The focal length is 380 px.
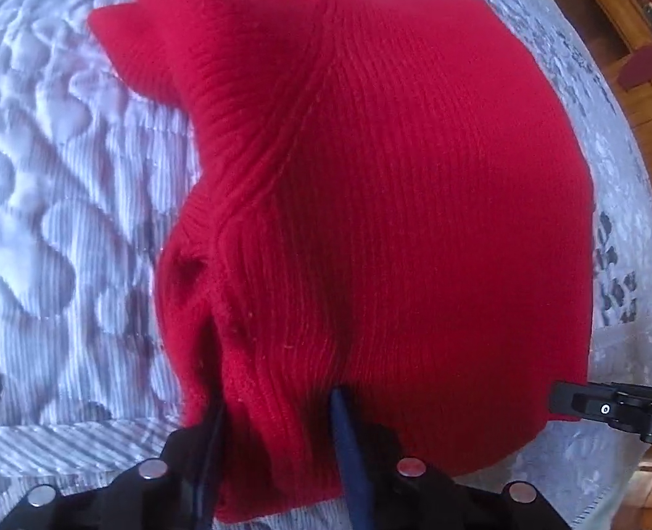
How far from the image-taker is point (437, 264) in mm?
128

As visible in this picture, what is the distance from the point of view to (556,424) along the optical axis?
7.67 inches

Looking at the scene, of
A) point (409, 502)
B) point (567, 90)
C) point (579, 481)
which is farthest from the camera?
point (567, 90)

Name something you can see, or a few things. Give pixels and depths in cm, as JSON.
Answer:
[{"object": "red ribbed knit garment", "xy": [403, 189], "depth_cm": 12.4}]

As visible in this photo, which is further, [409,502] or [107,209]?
[107,209]

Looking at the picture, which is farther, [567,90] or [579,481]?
[567,90]

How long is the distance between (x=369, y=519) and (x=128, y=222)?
0.368 ft

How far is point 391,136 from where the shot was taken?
0.125m

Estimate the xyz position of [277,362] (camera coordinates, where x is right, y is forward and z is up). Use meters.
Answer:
(-0.013, 0.101, -0.026)

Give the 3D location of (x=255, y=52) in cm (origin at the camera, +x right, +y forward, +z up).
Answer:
(-2.0, 10.6, 6.8)

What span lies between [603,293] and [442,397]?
0.821ft

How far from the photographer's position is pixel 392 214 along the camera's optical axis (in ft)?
0.400

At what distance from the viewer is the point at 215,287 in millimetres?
96

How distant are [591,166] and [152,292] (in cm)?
41.6

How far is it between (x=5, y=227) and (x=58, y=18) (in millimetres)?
115

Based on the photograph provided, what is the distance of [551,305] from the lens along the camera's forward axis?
0.158 meters

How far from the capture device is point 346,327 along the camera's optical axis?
0.112 metres

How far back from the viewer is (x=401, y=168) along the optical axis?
0.125 metres
